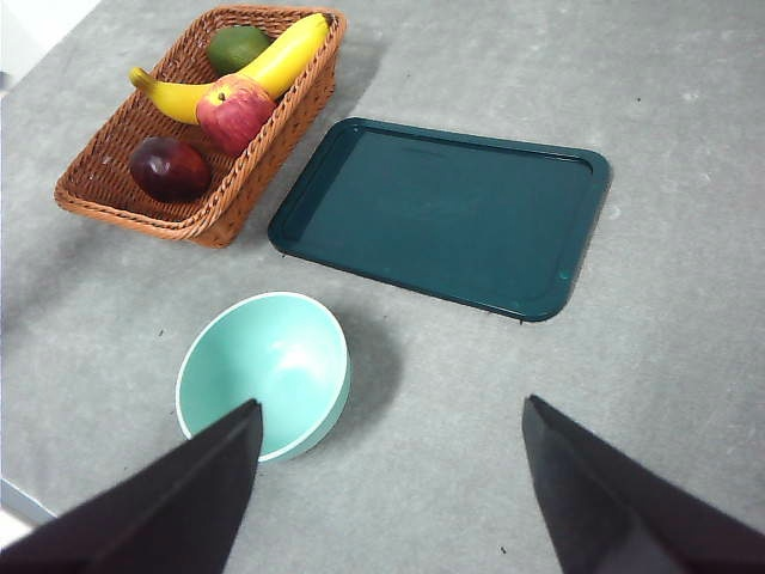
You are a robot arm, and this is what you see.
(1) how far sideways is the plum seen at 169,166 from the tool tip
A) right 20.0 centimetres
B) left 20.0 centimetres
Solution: B
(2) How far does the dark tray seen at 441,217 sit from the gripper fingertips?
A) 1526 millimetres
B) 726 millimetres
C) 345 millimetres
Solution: C
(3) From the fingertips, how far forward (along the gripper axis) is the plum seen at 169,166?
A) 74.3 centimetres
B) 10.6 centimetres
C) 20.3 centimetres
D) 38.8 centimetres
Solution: D
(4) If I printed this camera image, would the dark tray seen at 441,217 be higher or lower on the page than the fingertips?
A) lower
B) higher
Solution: B
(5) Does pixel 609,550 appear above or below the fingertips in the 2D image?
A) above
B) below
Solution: B
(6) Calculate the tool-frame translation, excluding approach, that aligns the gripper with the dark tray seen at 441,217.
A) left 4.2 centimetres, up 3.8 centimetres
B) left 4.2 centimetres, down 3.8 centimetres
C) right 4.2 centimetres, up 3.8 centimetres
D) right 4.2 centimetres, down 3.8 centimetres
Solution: D
